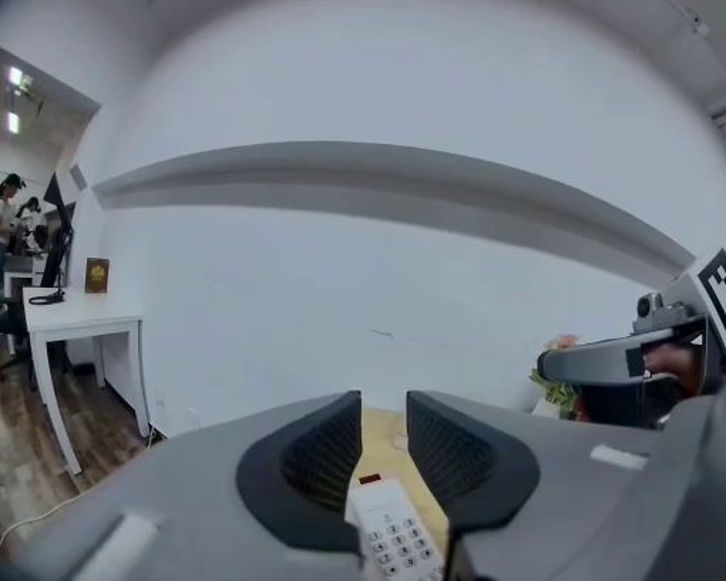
For the surface at (330, 205) versus the surface at (392, 167), the deeper object is the surface at (330, 205).
In the comparison between the surface at (444, 388) and the surface at (281, 382), the closer to the camera is the surface at (444, 388).
Judging by eye, the surface at (375, 265) is 67 cm from the camera.
The distance of the surface at (392, 167) from the surface at (375, 265) is about 31 cm.
Along the camera's viewing axis, the surface at (275, 335) is 74 cm out.
